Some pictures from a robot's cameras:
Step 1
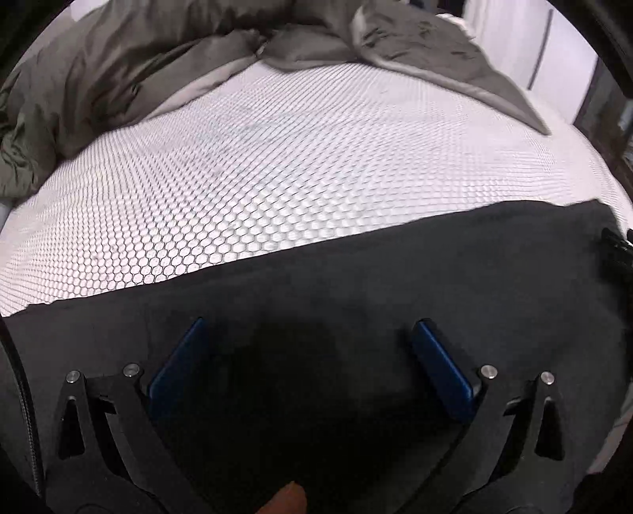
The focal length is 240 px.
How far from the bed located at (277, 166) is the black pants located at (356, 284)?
11.5 cm
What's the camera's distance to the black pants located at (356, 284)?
12.1 cm
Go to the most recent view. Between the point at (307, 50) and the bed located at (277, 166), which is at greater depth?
the point at (307, 50)
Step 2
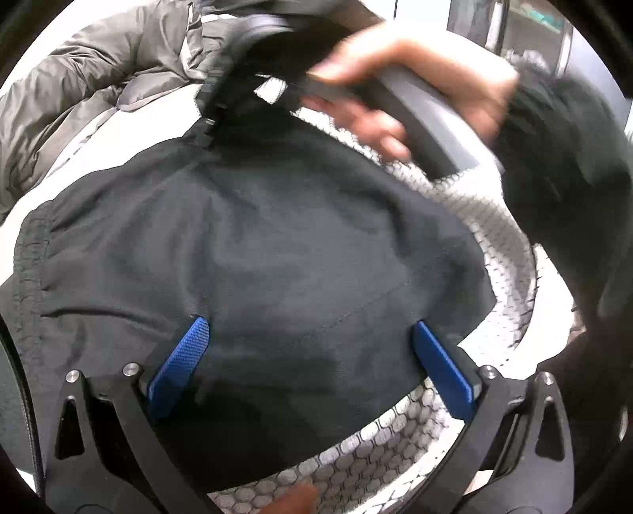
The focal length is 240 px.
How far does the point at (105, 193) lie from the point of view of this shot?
14.7 cm
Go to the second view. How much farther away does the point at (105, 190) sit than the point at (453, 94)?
5.4 cm
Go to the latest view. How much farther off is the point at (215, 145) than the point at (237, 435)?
9.4 cm
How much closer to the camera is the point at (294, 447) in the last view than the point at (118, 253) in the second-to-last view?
5.2 cm
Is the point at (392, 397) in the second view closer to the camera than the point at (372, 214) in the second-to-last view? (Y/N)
Y
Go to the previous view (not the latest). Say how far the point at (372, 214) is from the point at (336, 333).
8.1 cm
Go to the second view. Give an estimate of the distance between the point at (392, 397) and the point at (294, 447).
5.4 cm
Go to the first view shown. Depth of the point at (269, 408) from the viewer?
8.8 cm
